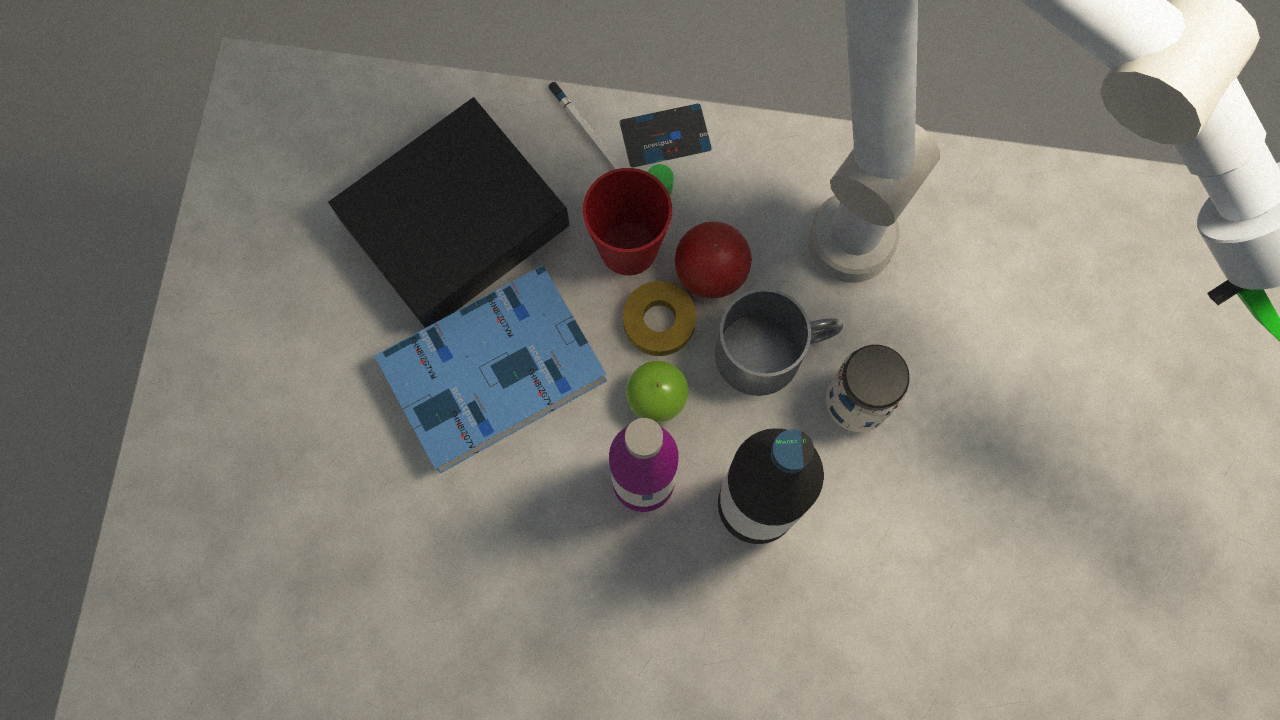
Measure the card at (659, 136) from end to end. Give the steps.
Actual span ≈ 8.4 cm
Endpoints: (625, 144), (705, 126)
Span in the image = √((705 - 625)² + (144 - 126)²) = 82 px
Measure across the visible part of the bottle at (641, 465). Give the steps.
Actual span ≈ 5.6 cm
Endpoints: (610, 465), (677, 465)
Span in the image = 677 - 610 = 67 px
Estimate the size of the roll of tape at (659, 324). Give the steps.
Actual span ≈ 7.4 cm
Endpoints: (659, 281), (659, 355)
Span in the image = 355 - 281 = 74 px
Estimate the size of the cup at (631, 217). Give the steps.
Actual span ≈ 9.4 cm
Endpoints: (608, 172), (653, 261)
Span in the image = √((653 - 608)² + (261 - 172)²) = 100 px
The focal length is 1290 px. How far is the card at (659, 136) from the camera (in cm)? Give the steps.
Distance = focal length · actual span / span in the image = 1290 · 8.4 / 82 = 132.1 cm
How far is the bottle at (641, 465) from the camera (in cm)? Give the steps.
Distance = focal length · actual span / span in the image = 1290 · 5.6 / 67 = 107.8 cm
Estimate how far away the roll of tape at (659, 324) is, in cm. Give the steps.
Distance = focal length · actual span / span in the image = 1290 · 7.4 / 74 = 129.0 cm
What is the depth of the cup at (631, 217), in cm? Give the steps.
Distance = focal length · actual span / span in the image = 1290 · 9.4 / 100 = 121.3 cm
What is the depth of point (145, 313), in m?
2.04
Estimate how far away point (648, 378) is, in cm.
121.3
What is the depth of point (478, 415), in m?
1.23
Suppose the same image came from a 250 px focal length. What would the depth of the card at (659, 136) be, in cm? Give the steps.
Distance = focal length · actual span / span in the image = 250 · 8.4 / 82 = 25.6 cm
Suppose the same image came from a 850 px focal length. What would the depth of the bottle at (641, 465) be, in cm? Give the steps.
Distance = focal length · actual span / span in the image = 850 · 5.6 / 67 = 71.0 cm
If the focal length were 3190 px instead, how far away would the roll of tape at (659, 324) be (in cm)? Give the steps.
Distance = focal length · actual span / span in the image = 3190 · 7.4 / 74 = 319.0 cm
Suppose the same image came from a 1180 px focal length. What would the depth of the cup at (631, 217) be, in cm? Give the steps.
Distance = focal length · actual span / span in the image = 1180 · 9.4 / 100 = 110.9 cm
